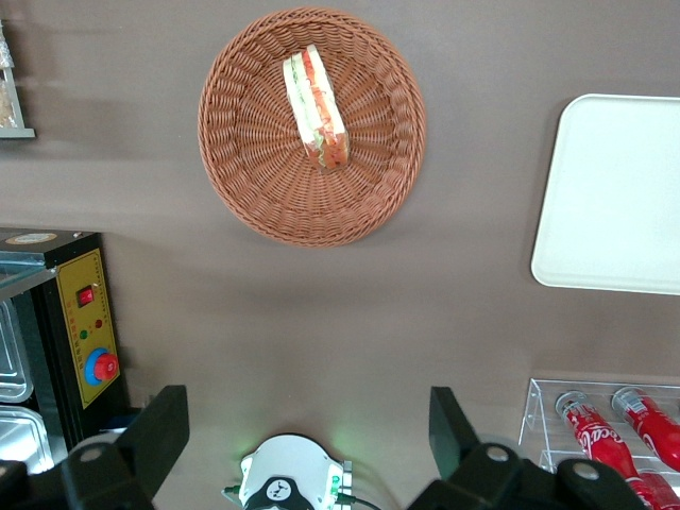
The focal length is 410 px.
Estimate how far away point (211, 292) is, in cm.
66.5
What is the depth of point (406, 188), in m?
0.536
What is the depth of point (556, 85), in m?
0.533
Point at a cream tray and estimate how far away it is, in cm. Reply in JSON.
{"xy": [616, 191], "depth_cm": 56.6}
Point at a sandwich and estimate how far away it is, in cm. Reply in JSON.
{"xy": [315, 104], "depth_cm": 46.4}
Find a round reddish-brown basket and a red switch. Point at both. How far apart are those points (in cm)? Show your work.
Round reddish-brown basket: pixel (244, 180), depth ≈ 58.6 cm
Red switch: pixel (85, 298), depth ≈ 60.8 cm
Gap in the image plane ≈ 29.6 cm
Depth gap = 60.8 - 58.6 = 2.2 cm
Distance = √(gap in the image plane² + depth gap²) = √(29.6² + 2.2²) = 29.7 cm
